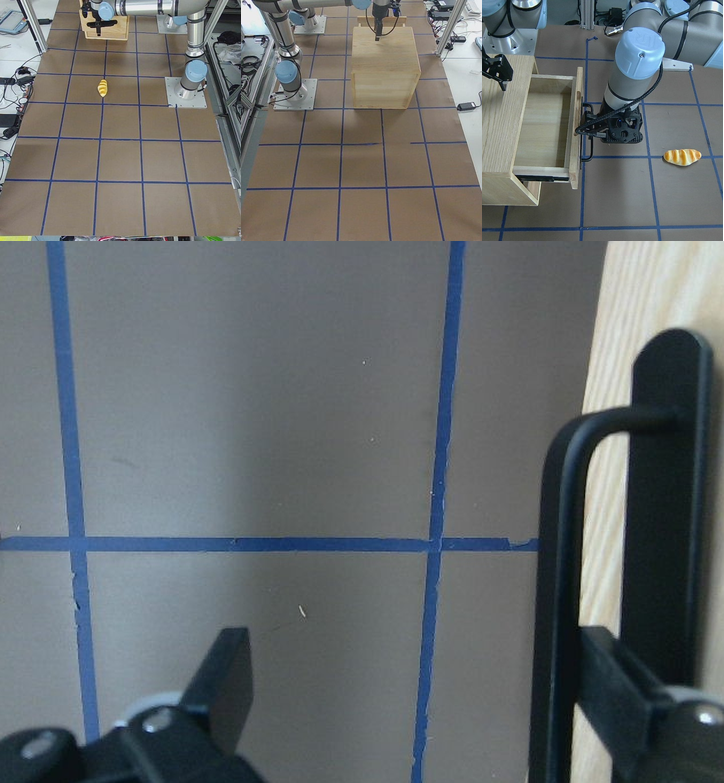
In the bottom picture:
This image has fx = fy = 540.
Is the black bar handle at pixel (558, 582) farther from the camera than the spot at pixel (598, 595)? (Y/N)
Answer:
N
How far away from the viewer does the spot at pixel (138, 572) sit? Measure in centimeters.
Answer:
around 35.9cm
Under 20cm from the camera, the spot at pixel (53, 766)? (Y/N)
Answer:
Y
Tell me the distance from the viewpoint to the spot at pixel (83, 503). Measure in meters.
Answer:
around 0.346m
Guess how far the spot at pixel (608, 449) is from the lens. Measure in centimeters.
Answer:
around 18.5cm
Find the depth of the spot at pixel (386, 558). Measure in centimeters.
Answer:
around 37.3cm
